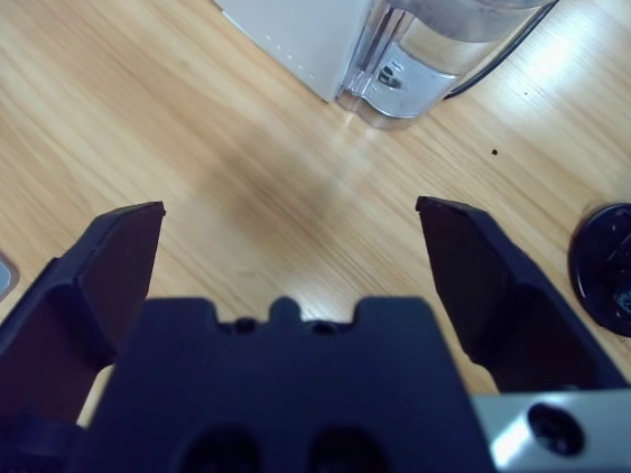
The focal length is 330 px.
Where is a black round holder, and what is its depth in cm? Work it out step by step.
Position in the image: (602, 243)
Edges: (600, 209), (600, 324)
Apparent span = 324 − 209 = 115 px
Actual span ≈ 9.4 cm
Distance from the camera = focal length × actual span / apparent span = 330 × 9.4 / 115 = 27.0 cm
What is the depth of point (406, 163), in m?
0.279
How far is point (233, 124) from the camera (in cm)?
27.8
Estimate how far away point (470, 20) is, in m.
0.152
